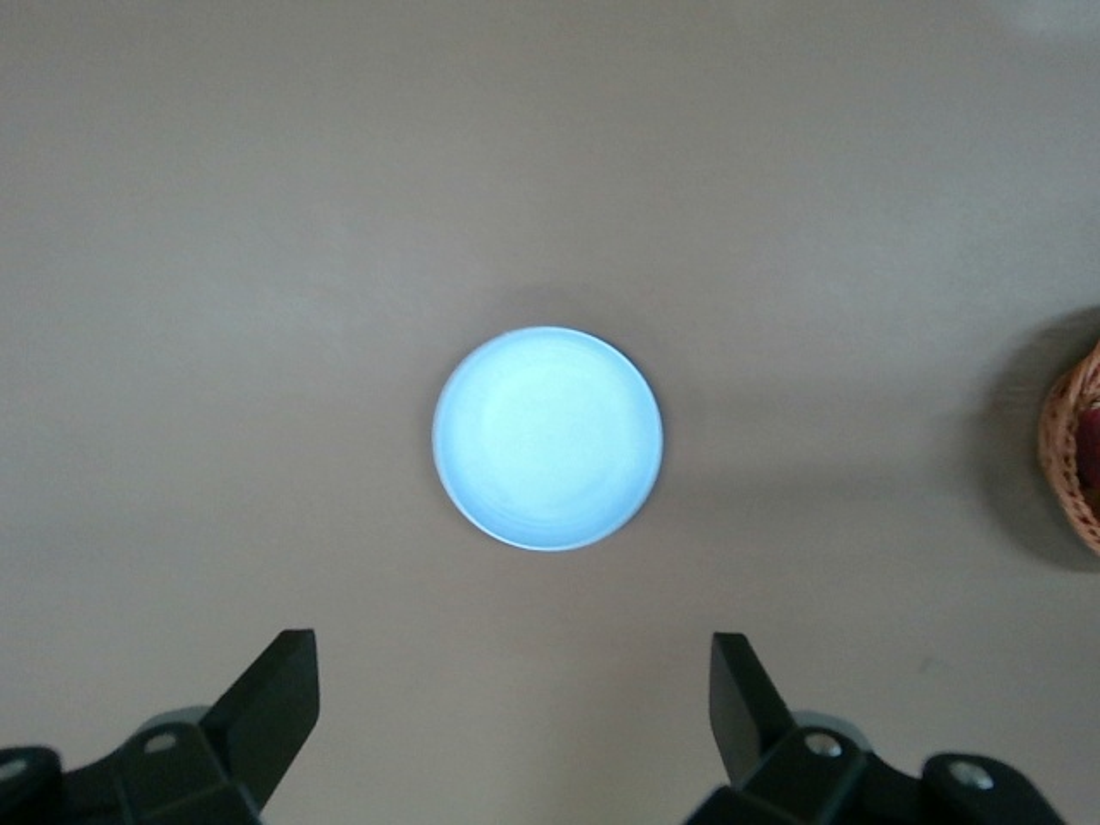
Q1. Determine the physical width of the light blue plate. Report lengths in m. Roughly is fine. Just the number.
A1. 0.20

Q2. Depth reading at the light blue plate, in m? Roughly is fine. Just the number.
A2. 0.61

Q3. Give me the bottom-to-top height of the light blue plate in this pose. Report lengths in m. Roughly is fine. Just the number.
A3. 0.02

